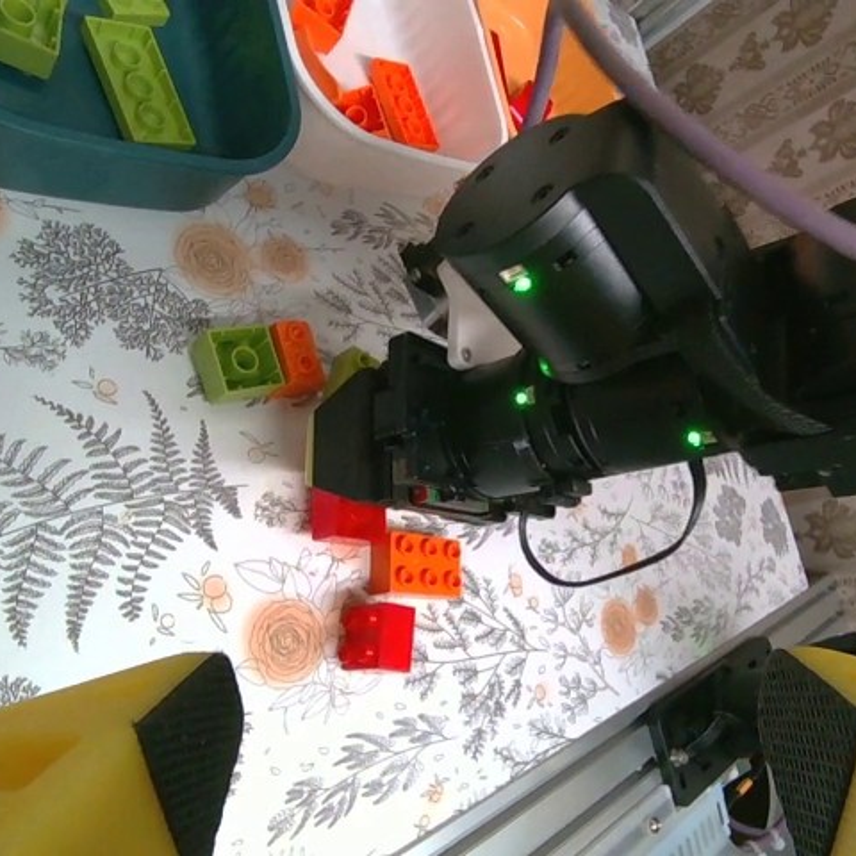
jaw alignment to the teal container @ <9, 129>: left 6.7 inches, up 2.4 inches
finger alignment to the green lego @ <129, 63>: left 6.9 inches, up 3.4 inches
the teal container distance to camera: 9.5 inches
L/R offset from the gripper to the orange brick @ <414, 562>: left 1.6 inches
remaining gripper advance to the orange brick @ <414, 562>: 9.0 inches
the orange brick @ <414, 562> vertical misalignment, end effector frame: down 6.0 inches
